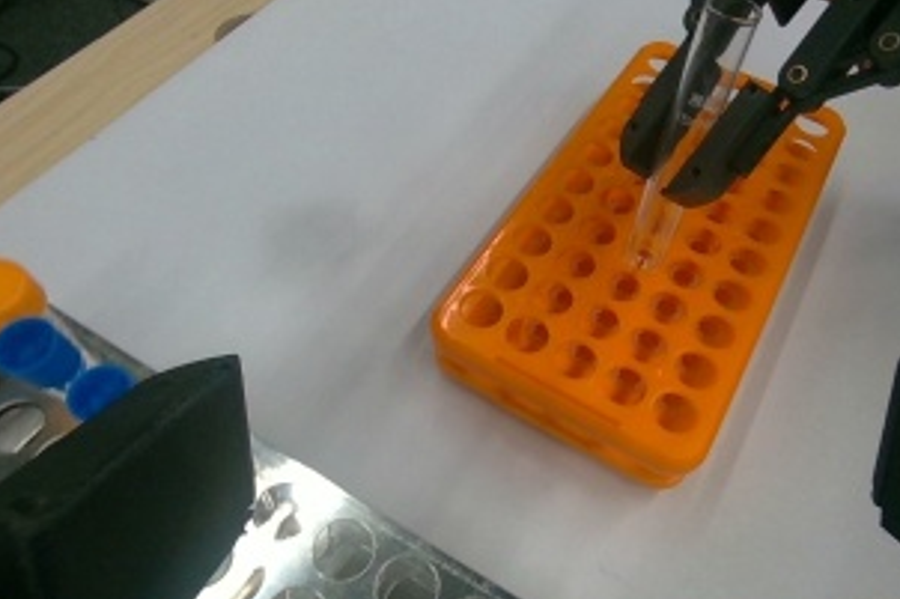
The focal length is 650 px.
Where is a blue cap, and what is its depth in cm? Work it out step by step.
Pixel: (37, 356)
Opposite edges: (6, 327), (63, 383)
Size in pixels = √((63 − 6)² + (383 − 327)²) = 80 px
Real size ≈ 2.0 cm
Distance from the camera = focal length × real size ÷ size in pixels = 650 × 2.0 ÷ 80 = 16.2 cm
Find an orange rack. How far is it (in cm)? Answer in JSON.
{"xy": [606, 347], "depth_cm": 27.0}
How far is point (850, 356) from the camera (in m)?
0.33
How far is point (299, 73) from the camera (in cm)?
42.0
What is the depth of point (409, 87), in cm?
41.8
